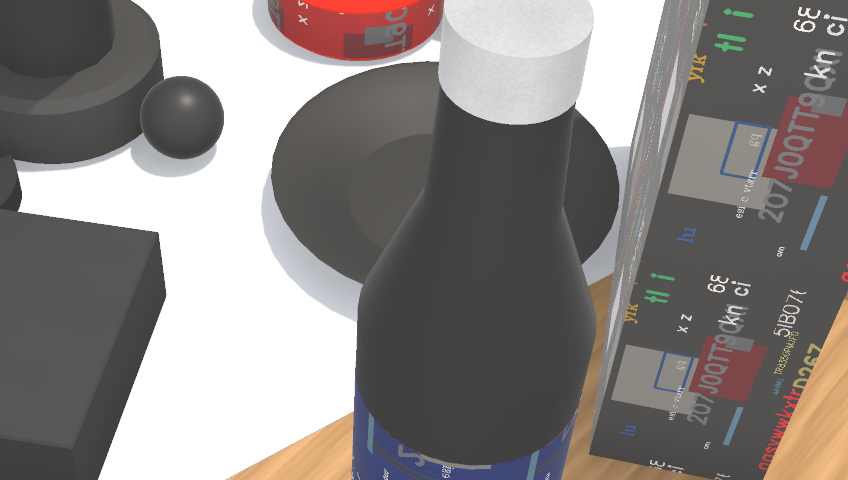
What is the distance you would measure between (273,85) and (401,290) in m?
0.31

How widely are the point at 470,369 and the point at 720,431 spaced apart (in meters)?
0.17

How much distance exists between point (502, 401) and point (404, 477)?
44mm

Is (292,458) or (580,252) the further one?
(580,252)

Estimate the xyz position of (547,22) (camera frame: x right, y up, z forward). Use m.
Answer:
(0.024, 0.043, 0.257)

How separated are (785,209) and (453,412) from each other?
0.12 m

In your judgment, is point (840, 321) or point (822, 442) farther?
point (840, 321)

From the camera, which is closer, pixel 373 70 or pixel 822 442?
pixel 822 442

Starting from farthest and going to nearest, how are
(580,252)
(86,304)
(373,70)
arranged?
(373,70) > (580,252) > (86,304)

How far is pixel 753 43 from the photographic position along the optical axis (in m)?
0.33

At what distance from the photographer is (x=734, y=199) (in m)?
0.36

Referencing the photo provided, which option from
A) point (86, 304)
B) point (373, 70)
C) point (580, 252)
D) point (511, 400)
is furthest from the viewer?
point (373, 70)

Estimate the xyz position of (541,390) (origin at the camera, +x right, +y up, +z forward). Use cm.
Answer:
(2.8, -3.6, 30.8)

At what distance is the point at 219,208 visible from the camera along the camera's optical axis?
1.764 ft

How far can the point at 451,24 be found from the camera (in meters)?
0.25

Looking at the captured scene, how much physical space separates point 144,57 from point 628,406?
9.97 inches

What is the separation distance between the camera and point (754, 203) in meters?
0.36

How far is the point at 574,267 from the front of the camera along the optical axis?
30.6 centimetres

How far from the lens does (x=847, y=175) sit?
0.35 meters

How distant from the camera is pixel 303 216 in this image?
515 mm

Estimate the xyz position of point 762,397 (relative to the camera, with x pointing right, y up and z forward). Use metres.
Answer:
(0.110, -0.051, 0.423)

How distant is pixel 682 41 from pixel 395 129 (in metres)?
0.20

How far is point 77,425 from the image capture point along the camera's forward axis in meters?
0.42
